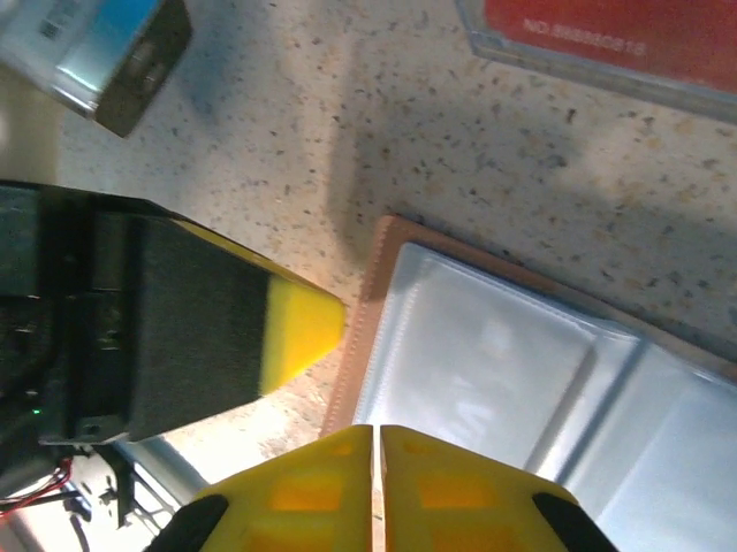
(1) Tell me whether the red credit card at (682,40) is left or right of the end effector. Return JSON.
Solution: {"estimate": "right"}
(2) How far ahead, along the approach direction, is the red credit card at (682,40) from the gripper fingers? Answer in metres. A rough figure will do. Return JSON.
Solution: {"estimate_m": 0.03}
